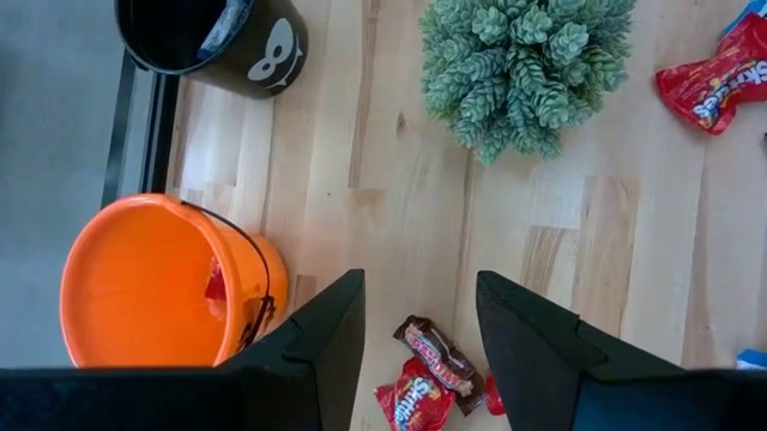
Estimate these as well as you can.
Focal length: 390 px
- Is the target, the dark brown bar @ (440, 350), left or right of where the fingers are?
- right
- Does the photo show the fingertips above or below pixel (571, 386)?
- above
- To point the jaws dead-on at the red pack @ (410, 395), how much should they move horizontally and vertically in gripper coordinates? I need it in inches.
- right by 0.4 in, down by 8.4 in
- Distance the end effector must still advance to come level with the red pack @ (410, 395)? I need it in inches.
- 7.0 in
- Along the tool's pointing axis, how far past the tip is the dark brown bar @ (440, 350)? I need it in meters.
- 0.186 m
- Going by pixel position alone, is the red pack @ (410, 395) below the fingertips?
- yes
